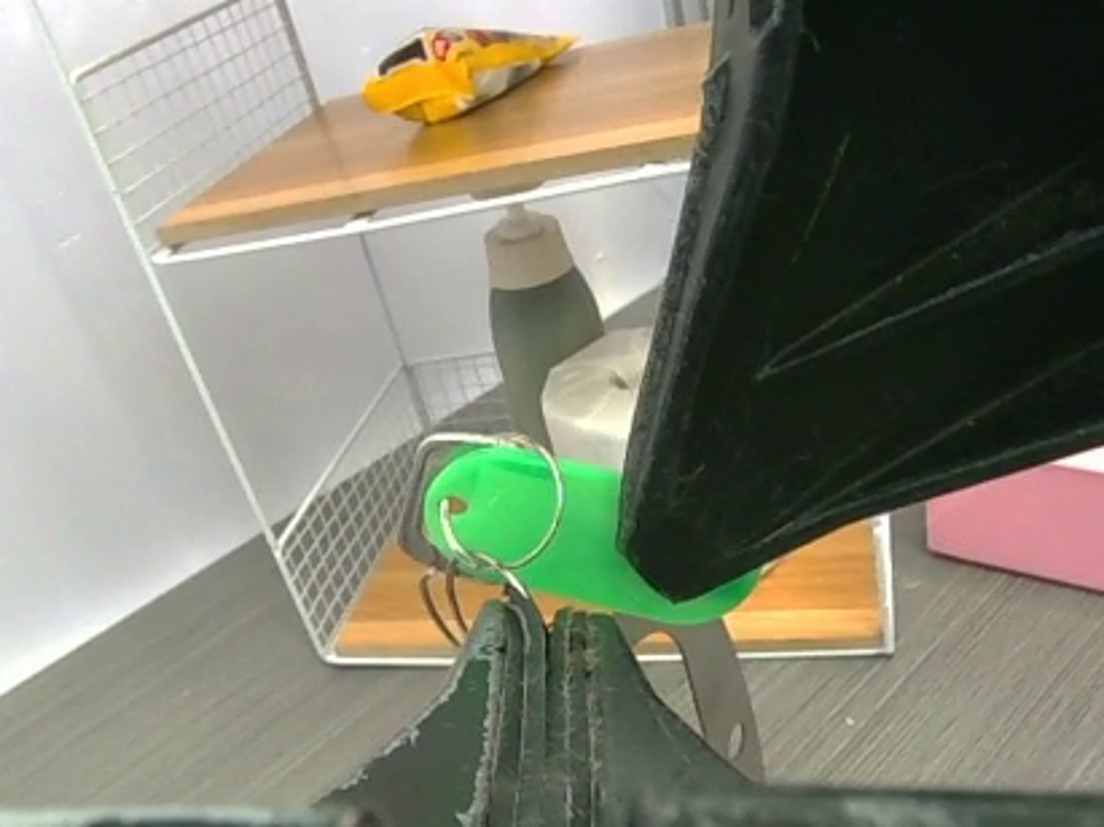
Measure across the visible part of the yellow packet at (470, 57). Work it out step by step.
True size ≈ 3.4 cm
Edges: (470, 30), (470, 108)
Size in pixels = 108 - 30 = 78 px
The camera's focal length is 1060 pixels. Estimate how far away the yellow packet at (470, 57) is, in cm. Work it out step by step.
Distance = focal length * true size / size in pixels = 1060 * 3.4 / 78 = 46.2 cm
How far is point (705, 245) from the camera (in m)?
0.11
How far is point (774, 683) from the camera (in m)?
0.50
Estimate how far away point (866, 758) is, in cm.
45.1
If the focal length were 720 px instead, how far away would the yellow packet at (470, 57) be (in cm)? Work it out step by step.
Distance = focal length * true size / size in pixels = 720 * 3.4 / 78 = 31.4 cm
